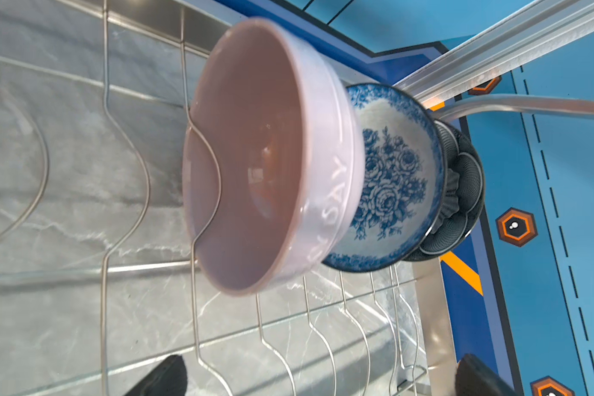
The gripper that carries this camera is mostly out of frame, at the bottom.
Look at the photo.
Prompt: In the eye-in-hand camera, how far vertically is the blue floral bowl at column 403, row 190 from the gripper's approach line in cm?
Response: up by 0.2

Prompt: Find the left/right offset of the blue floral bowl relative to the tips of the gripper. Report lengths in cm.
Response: right by 5.9

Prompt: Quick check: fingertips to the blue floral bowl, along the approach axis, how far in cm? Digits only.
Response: 13.6

